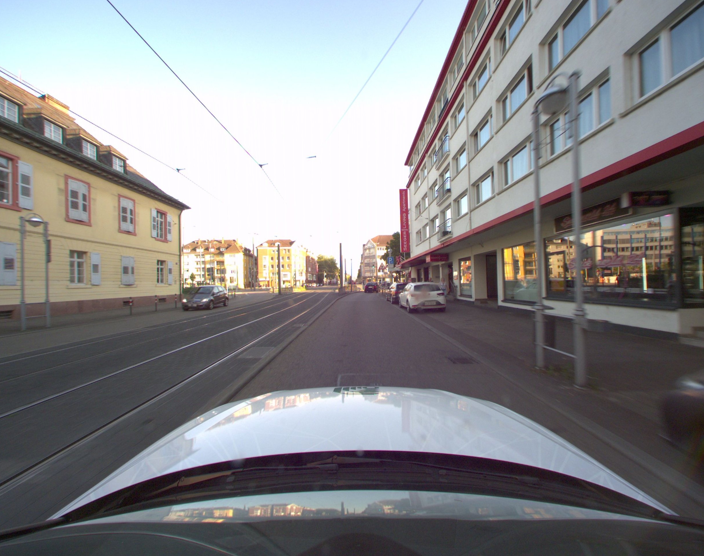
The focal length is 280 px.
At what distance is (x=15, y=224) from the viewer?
44.6 feet

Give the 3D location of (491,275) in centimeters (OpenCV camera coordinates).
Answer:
(794, -13, 1586)

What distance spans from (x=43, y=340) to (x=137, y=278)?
13.9 meters

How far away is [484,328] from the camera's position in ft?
27.7

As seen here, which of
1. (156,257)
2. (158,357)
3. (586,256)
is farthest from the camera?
(156,257)

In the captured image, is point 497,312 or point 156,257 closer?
point 497,312

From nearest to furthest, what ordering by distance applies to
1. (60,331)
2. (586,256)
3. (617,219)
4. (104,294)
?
1. (617,219)
2. (586,256)
3. (60,331)
4. (104,294)

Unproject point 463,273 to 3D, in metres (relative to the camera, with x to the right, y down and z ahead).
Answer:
(7.26, -0.27, 18.15)

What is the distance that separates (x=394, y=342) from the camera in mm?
6954

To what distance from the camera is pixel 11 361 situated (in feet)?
18.9

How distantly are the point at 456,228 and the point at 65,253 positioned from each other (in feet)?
76.2

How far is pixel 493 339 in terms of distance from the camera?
682cm

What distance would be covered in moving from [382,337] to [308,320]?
4.13m

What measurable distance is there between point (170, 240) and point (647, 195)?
29.2m

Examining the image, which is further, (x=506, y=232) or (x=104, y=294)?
(x=104, y=294)

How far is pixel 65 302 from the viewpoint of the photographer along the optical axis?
1574 centimetres

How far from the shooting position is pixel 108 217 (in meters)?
18.7

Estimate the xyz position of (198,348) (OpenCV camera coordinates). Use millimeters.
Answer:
(-3468, 1590, 6355)

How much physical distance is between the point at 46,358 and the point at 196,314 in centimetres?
953

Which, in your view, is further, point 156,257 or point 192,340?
point 156,257

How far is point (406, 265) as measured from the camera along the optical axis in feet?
94.3

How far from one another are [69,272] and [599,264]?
24.5 metres

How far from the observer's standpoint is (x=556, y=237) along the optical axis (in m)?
9.27
